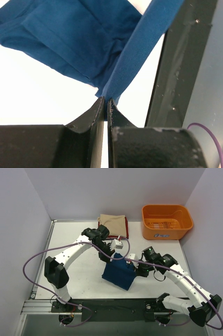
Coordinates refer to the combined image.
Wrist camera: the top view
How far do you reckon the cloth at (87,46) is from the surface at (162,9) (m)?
0.167 m.
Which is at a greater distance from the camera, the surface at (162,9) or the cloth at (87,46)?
The cloth at (87,46).
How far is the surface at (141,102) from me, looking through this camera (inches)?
14.6 in.
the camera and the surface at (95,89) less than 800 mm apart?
Yes.
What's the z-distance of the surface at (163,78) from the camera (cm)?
36.9 cm.
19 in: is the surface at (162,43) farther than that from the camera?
No.
